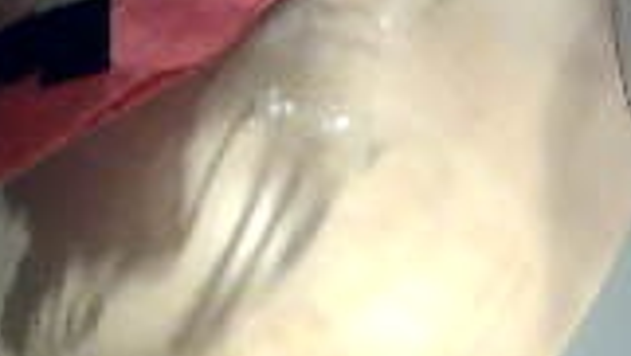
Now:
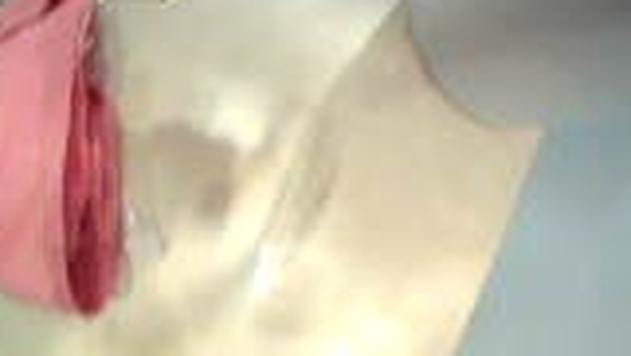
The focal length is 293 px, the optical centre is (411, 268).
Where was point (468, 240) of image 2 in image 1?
[607, 233]
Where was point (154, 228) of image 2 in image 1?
[357, 120]
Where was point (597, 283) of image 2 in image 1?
[625, 295]
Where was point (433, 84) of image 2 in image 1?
[619, 79]
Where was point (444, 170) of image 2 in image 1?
[612, 161]
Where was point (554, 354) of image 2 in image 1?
out of view
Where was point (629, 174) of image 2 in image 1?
out of view
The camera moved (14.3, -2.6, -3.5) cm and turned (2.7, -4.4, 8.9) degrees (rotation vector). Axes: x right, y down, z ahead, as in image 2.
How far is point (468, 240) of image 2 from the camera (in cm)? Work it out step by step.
Match in image 1: (607, 233)
Lens distortion: too large to triangulate
Depth ≈ 26.5 cm
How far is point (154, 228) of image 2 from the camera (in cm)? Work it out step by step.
Match in image 1: (357, 120)
Lens distortion: too large to triangulate
Depth ≈ 15.0 cm
